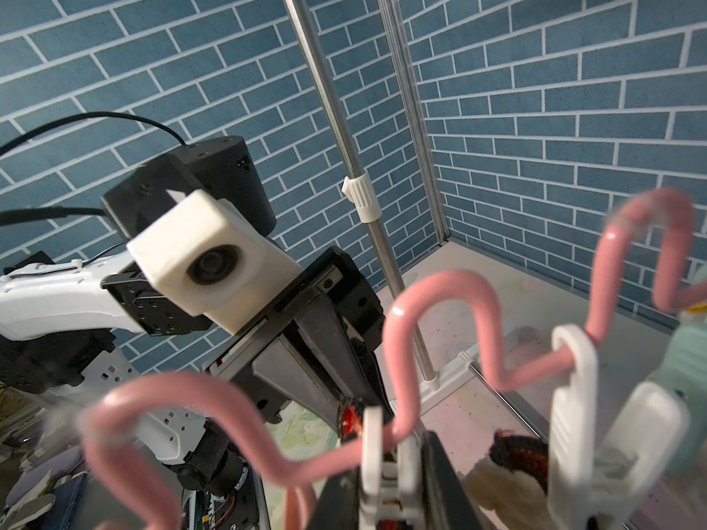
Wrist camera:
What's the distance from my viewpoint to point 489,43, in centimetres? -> 53.1 cm.
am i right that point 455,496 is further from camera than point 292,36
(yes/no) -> No.
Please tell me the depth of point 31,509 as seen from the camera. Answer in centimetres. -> 62.9 cm.
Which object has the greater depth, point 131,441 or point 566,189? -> Point 566,189.
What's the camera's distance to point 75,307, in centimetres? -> 30.5 cm.
